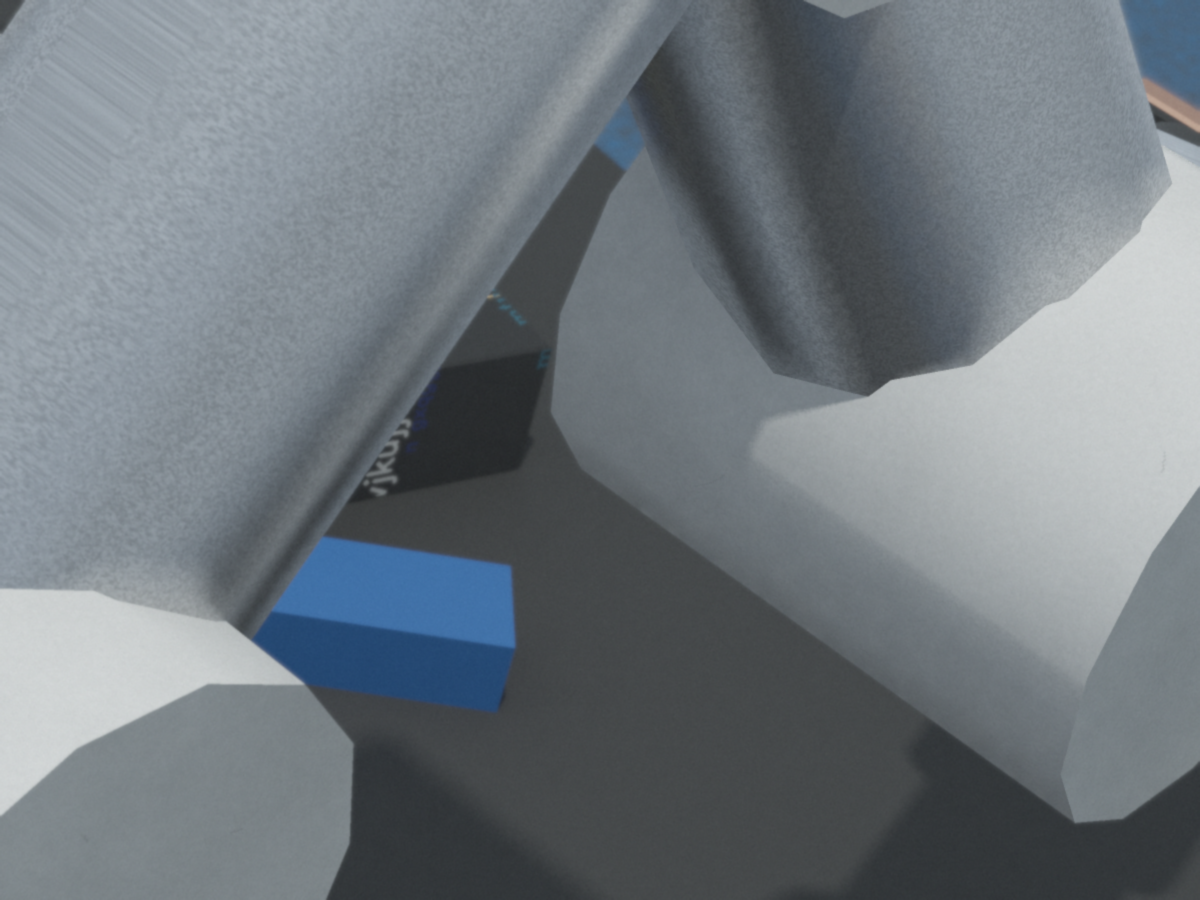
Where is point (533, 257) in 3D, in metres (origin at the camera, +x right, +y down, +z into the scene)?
(-0.018, -0.053, 0.912)

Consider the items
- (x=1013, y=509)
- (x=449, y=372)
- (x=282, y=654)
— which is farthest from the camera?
(x=449, y=372)

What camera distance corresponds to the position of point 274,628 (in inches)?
28.68

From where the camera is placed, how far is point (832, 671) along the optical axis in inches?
31.06

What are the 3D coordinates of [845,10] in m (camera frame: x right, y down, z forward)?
(0.030, -0.053, 0.398)

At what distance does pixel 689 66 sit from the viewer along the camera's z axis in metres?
0.419

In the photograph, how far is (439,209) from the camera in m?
0.383

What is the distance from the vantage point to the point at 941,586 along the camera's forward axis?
44.0 centimetres

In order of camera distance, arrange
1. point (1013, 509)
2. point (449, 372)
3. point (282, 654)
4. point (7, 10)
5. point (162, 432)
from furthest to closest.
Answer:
point (7, 10)
point (449, 372)
point (282, 654)
point (1013, 509)
point (162, 432)

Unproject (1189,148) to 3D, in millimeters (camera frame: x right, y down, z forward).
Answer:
(95, -48, 529)

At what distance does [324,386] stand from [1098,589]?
108 mm

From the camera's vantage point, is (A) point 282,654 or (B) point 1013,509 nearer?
(B) point 1013,509

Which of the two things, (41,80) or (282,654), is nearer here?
(41,80)

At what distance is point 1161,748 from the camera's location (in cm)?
47.2

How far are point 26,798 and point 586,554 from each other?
45.4cm

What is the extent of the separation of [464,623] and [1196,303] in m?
0.329

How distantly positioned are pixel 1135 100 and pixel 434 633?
12.75 inches

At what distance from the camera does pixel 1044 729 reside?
1.443ft

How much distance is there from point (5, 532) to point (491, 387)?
1.413 ft

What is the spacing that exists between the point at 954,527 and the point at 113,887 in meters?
0.125

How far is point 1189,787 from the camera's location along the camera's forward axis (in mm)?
785

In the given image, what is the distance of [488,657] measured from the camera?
0.737m

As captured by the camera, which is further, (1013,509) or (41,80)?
(1013,509)
